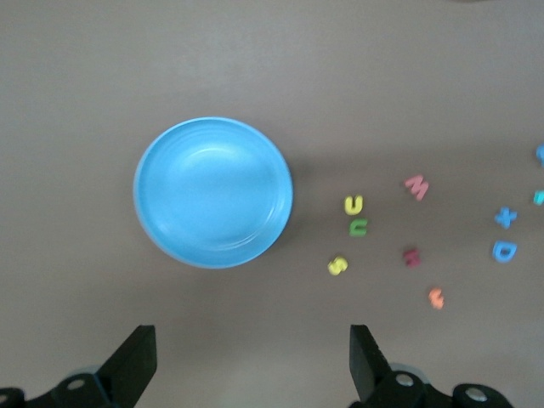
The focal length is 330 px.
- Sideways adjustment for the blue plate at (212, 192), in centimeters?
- Left: 7.2 centimeters
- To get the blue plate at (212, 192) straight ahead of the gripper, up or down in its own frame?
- Up
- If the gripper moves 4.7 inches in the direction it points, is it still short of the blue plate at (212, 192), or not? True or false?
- True
